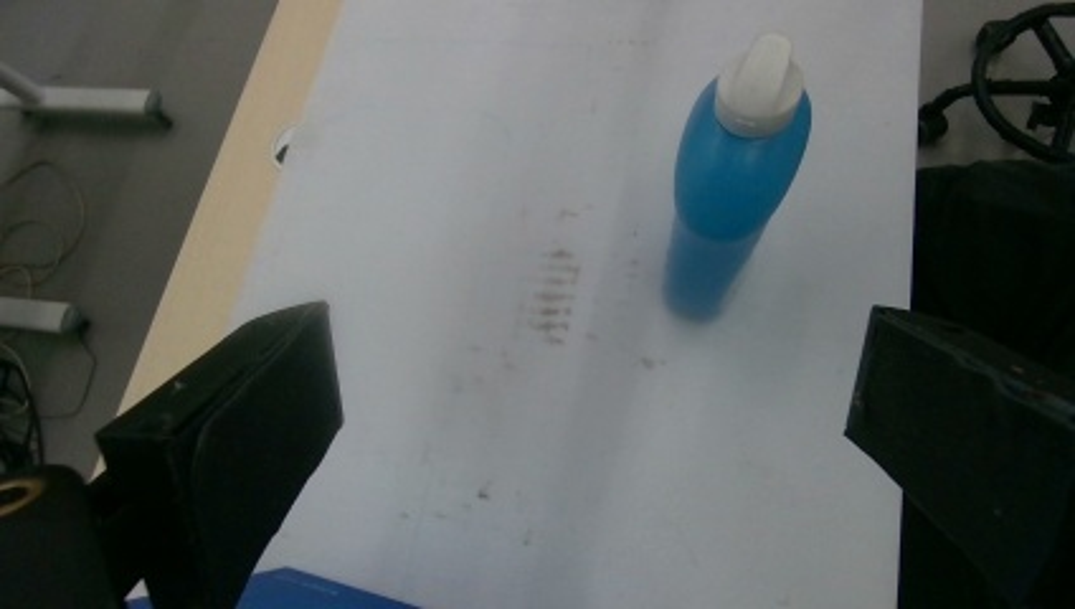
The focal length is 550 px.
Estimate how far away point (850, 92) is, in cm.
40.8
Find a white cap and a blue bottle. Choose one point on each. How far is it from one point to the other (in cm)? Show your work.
White cap: at (759, 82), depth ≈ 20.8 cm
Blue bottle: at (749, 123), depth ≈ 21.6 cm
Difference across the image ≈ 1.3 cm
Depth difference = 21.6 − 20.8 = 0.8 cm
Total distance = √(difference across the image² + depth difference²) = √(1.3² + 0.8²) = 1.5 cm
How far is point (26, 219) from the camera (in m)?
1.437
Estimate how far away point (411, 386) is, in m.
0.403
